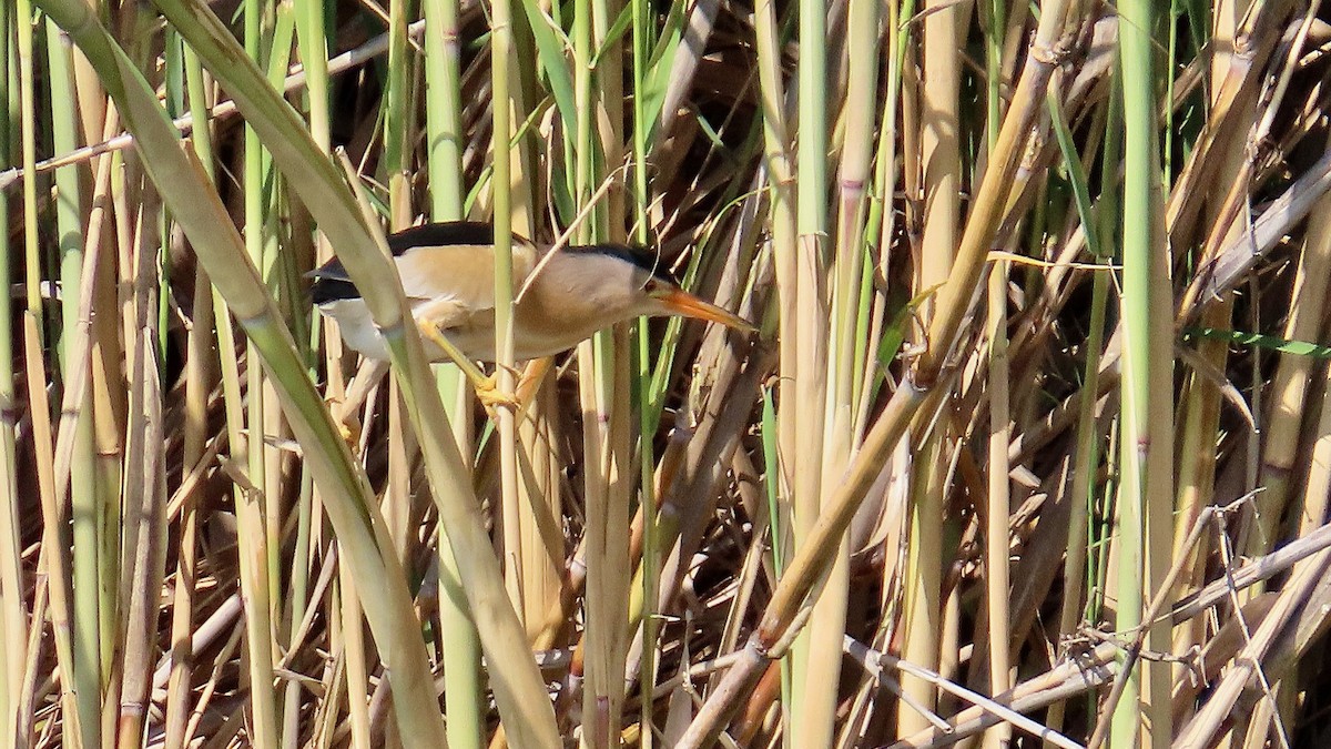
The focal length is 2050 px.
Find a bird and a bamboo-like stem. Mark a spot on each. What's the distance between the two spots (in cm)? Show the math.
Bird: at (538, 293), depth ≈ 131.8 cm
Bamboo-like stem: at (81, 448), depth ≈ 125.9 cm
Gap across the image ≈ 29.4 cm
Depth gap = 131.8 - 125.9 = 5.9 cm
Distance = sqrt(gap across the image^2 + depth gap^2) = sqrt(29.4^2 + 5.9^2) = 30.0 cm
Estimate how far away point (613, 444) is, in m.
1.17
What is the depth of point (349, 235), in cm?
81.4
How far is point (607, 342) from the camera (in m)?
1.22
